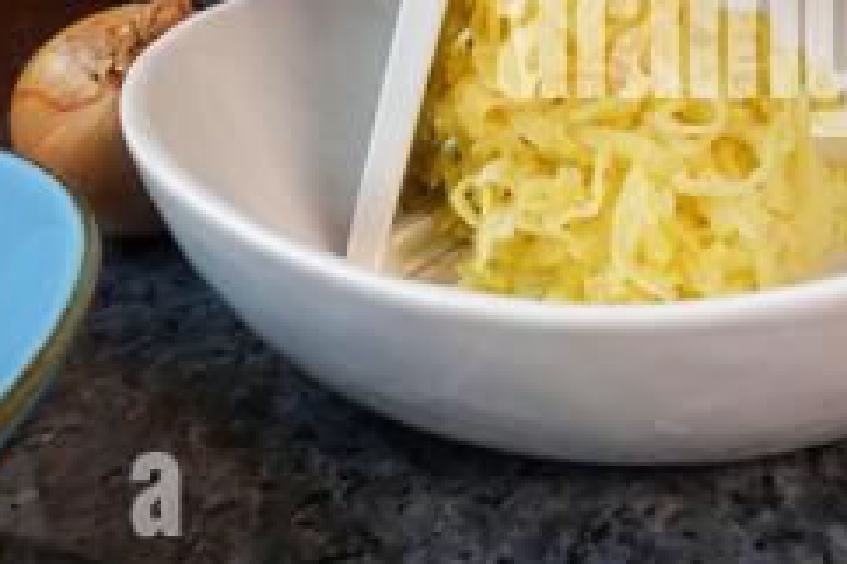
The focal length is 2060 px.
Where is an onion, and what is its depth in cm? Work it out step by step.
Pixel: (92, 110)
Opposite edges: (103, 12), (103, 232)
Size in pixels = 232 - 12 = 220 px
True size ≈ 5.6 cm
Depth = focal length × true size / size in pixels = 2060 × 5.6 / 220 = 52.4 cm
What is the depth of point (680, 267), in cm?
46.5
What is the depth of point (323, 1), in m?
0.528
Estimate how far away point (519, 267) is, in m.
0.475
